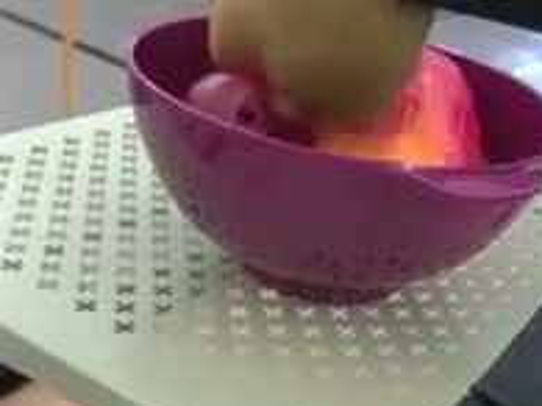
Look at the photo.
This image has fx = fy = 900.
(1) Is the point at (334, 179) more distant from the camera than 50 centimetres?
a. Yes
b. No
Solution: b
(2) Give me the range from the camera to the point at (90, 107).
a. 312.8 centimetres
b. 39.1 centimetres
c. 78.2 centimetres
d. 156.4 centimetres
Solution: a
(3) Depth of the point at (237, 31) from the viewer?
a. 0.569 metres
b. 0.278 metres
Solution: b
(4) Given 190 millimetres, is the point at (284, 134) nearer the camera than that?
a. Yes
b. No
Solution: b
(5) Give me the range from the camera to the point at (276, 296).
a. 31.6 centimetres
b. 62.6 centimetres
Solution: a
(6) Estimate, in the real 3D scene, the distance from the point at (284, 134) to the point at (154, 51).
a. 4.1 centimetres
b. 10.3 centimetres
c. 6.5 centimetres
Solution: c
